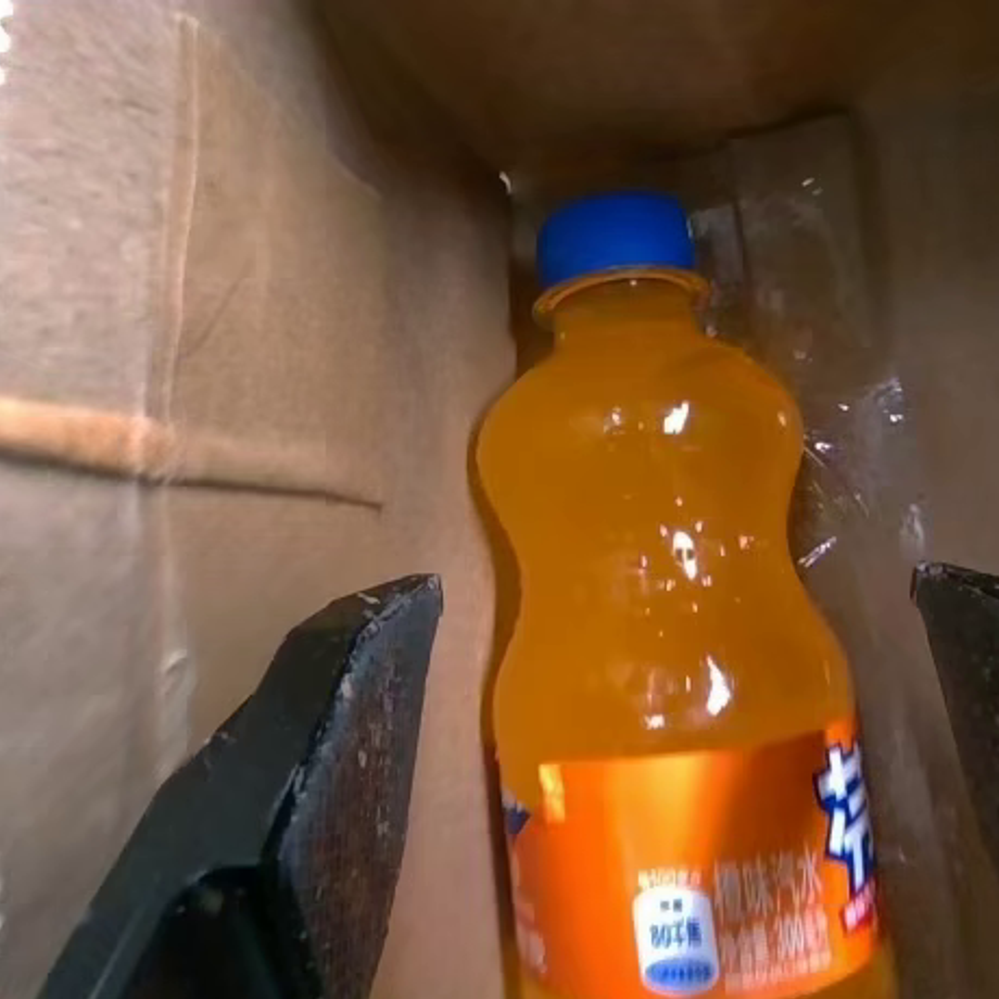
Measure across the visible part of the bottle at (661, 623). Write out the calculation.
Real size ≈ 5.1 cm
Edges: (512, 634), (820, 613)
Size in pixels = √((820 − 512)² + (634 − 613)²) = 309 px
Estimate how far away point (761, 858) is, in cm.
12.0
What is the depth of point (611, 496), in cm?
13.7
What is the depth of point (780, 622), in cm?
13.5
